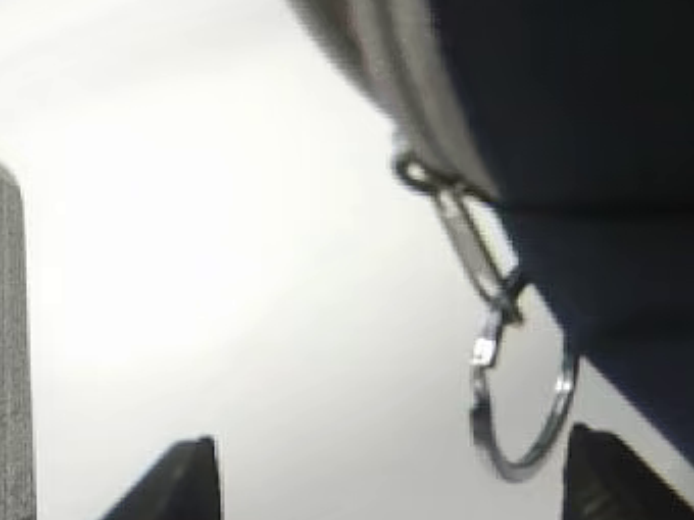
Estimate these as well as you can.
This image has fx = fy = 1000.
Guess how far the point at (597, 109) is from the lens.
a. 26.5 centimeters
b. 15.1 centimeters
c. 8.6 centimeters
c. 8.6 centimeters
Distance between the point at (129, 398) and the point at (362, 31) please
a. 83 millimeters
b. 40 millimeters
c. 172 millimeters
c. 172 millimeters
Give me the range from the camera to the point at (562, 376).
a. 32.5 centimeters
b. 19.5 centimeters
b. 19.5 centimeters
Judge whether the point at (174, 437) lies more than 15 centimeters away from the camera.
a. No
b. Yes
b. Yes
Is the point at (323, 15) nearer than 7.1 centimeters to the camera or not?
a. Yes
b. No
b. No
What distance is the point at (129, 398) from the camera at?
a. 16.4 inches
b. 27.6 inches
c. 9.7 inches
c. 9.7 inches
